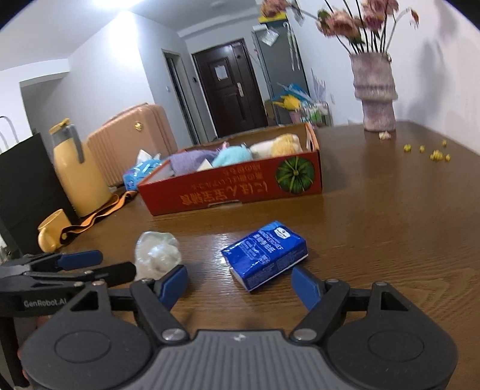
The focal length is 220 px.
<question>What's the span of the blue tissue pack at [255, 259] along its longest direction? Answer in inches. Number only.</question>
<answer>3.0</answer>
<question>Figure out whether the red cardboard box or the purple cloth is nearer the camera.</question>
<answer>red cardboard box</answer>
